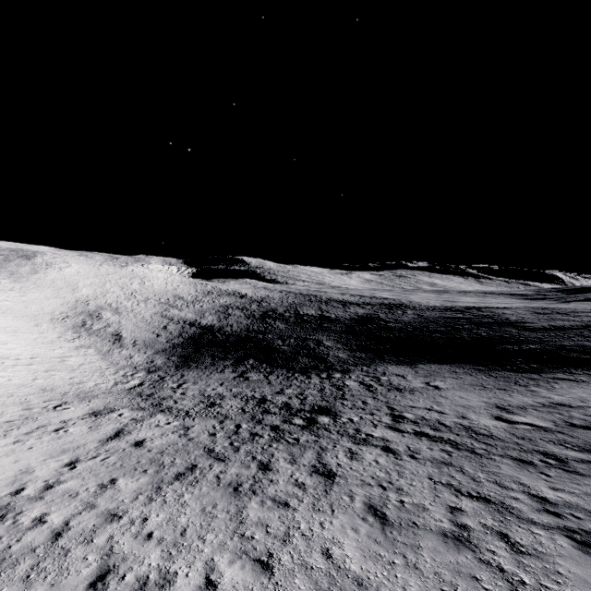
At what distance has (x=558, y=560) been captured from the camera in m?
5.47

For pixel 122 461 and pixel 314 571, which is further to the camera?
pixel 122 461

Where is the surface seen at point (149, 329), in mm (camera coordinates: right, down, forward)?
(-26174, 6027, 52844)

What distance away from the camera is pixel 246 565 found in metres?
5.59

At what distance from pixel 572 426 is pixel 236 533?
14.2m

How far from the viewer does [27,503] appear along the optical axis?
7914mm

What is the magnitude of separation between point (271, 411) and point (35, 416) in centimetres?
1381

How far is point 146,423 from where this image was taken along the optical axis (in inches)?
658

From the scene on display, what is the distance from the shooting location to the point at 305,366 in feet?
110

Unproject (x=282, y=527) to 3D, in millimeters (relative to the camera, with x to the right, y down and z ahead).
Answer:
(-306, 5299, 6742)

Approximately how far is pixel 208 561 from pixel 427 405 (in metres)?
14.9

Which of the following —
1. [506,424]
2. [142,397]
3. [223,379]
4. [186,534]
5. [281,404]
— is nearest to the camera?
[186,534]

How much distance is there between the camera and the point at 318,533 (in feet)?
21.3

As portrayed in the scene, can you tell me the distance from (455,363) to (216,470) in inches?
1011

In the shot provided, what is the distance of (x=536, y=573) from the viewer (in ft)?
17.0

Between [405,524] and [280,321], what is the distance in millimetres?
53139

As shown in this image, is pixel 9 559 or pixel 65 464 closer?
pixel 9 559

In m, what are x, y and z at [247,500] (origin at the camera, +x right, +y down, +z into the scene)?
(-1.32, 5.57, 8.05)

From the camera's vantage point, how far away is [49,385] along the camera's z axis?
2625 cm

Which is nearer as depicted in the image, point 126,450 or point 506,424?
point 126,450

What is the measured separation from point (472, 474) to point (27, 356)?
137 ft

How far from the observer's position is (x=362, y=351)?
1478 inches

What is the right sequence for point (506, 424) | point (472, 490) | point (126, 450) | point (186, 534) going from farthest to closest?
point (506, 424) → point (126, 450) → point (472, 490) → point (186, 534)
